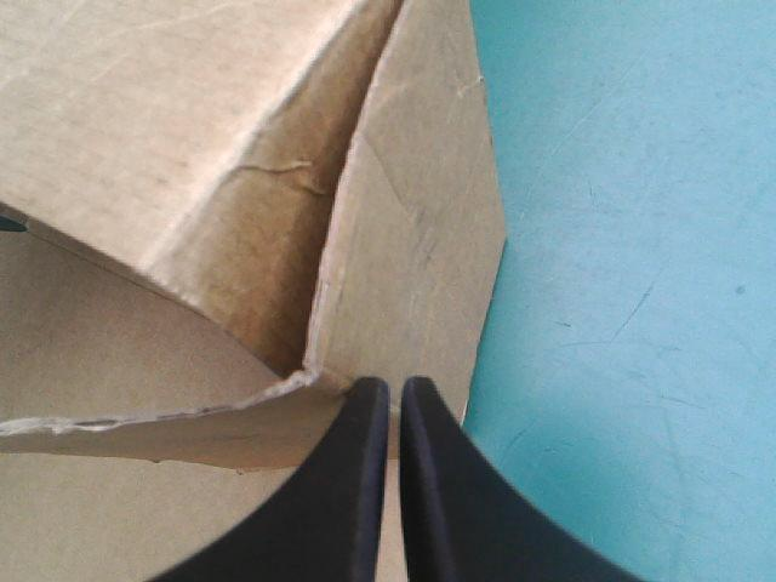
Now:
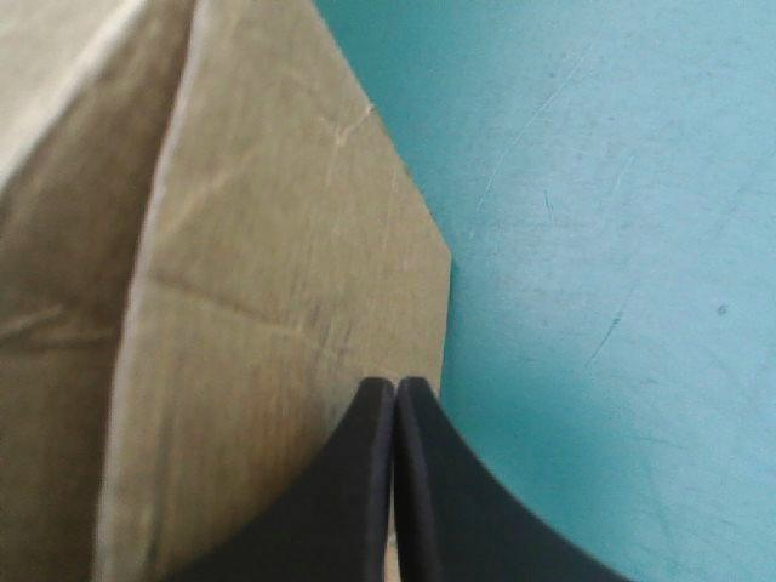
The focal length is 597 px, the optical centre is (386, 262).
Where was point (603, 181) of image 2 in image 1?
[641, 175]
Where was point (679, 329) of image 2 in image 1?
[702, 304]
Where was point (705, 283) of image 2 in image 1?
[726, 266]
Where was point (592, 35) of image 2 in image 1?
[638, 54]
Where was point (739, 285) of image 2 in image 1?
[756, 270]
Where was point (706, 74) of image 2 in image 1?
[736, 91]
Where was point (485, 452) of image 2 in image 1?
[522, 402]
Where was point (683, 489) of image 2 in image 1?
[698, 442]
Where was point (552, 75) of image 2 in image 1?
[601, 85]
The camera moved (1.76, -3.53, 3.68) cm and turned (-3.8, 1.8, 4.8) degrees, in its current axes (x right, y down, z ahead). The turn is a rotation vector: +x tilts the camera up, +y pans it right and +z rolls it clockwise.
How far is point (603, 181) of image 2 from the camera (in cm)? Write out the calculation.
Match in image 1: (641, 175)
Lens distortion: small
With the camera's turn undone = (641, 175) rotated by (3.8, -1.8, -4.8) degrees = (612, 115)
Shift in y = 115 - 181 = -66 px
Pixels from centre = 115 - 262 = -147 px
Depth = (focal length * move down - pixels from centre * move ahead) / shift = (597 * (-3.53) - (-147) * 3.68) / (-66) = (-2107.41 - (-540.96)) / (-66) = -1566.45 / (-66) = 23.7 cm
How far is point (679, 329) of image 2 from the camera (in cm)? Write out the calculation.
Match in image 1: (702, 304)
Lens distortion: small
With the camera's turn undone = (702, 304) rotated by (3.8, -1.8, -4.8) degrees = (679, 239)
Shift in y = 239 - 329 = -90 px
Pixels from centre = 239 - 262 = -23 px
Depth = (focal length * move down - pixels from centre * move ahead) / shift = (597 * (-3.53) - (-23) * 3.68) / (-90) = (-2107.41 - (-84.64)) / (-90) = -2022.77 / (-90) = 22.5 cm
